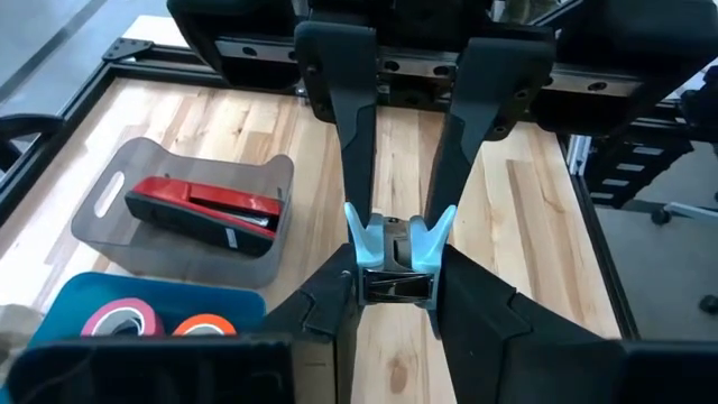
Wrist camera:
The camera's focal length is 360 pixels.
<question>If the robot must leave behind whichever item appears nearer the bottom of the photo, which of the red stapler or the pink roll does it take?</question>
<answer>The red stapler.</answer>
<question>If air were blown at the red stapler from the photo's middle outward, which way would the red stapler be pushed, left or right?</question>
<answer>Left.</answer>
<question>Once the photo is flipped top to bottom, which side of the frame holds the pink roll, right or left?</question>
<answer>Left.</answer>
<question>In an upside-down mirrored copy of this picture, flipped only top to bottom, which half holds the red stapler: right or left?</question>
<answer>Left.</answer>
